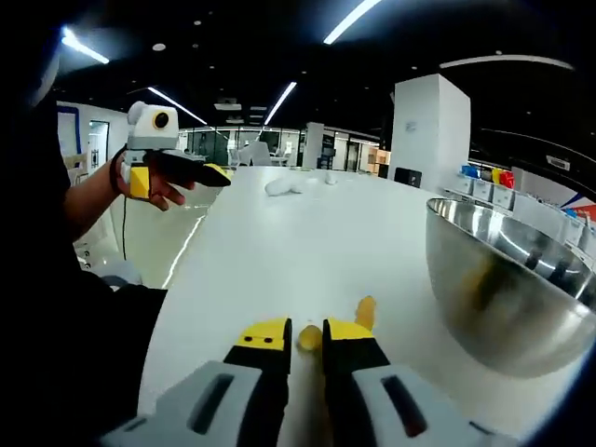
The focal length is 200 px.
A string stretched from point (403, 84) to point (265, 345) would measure 154.2 inches.
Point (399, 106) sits 108.5 inches from the camera.
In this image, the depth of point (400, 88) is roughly 102.4 inches.
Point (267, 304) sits 5.5 inches from the camera.
